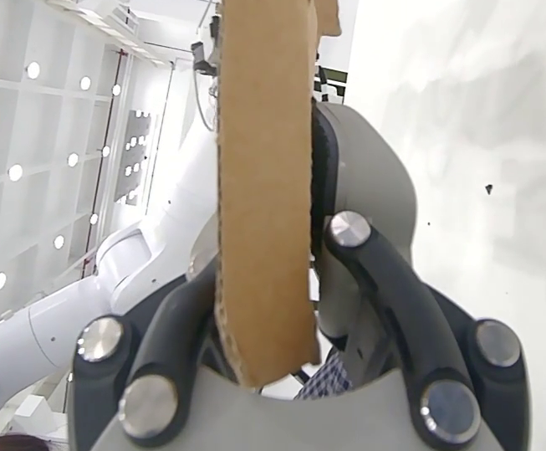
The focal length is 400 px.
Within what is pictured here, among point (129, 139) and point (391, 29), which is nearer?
point (391, 29)

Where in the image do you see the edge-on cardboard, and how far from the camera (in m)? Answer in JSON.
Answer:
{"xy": [263, 110], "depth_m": 0.082}

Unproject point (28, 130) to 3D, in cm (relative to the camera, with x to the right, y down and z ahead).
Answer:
(-306.8, -116.9, 508.1)

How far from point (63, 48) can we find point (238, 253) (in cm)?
630.9

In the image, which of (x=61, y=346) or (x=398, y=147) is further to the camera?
(x=61, y=346)

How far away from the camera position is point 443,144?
1.188 feet

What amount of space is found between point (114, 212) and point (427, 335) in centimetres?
714.6

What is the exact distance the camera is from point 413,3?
1.430 ft

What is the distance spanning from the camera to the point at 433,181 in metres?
0.380

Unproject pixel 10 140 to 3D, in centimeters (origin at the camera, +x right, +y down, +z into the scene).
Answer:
(-313.1, -99.4, 487.0)

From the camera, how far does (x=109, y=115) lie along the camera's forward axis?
6.427 m

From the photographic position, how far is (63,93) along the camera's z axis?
545.9cm

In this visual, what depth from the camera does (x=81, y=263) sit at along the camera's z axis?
6666mm

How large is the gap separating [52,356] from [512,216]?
552 mm

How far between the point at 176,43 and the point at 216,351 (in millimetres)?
6557

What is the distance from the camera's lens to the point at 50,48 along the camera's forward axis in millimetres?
4998

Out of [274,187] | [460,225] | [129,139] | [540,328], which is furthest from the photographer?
[129,139]

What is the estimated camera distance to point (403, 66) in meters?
0.460
